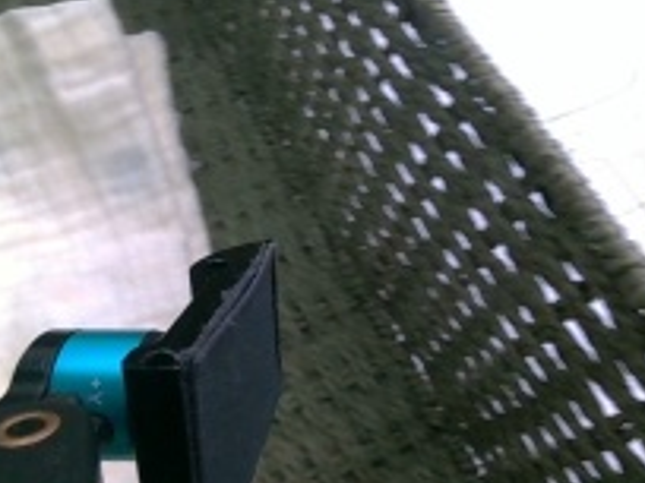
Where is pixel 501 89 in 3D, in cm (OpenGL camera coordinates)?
(3.8, 3.2, -14.3)

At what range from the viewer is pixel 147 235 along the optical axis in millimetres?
219

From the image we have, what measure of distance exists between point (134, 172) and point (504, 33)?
0.676 ft

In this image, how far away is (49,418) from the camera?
72mm

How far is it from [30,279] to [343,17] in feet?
0.385

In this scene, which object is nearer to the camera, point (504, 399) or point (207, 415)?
point (207, 415)

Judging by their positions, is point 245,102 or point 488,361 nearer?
point 488,361

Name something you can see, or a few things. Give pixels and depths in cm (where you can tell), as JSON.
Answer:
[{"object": "cloth", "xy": [42, 181], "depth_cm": 22.2}, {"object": "mesh wall", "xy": [447, 260]}]

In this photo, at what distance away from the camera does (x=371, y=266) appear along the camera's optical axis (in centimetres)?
22.8

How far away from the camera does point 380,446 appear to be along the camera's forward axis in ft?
0.701

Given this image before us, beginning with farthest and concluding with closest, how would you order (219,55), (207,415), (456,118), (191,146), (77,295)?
(219,55) → (191,146) → (77,295) → (456,118) → (207,415)

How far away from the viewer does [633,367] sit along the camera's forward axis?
0.435 feet

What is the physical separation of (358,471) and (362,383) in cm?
2.8

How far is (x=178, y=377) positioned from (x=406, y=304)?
0.485 ft

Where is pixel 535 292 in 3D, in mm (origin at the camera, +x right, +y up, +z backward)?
(49, -12, -153)

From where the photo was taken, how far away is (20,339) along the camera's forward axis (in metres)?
0.202

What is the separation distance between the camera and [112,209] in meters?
0.221

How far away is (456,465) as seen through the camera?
0.700 feet
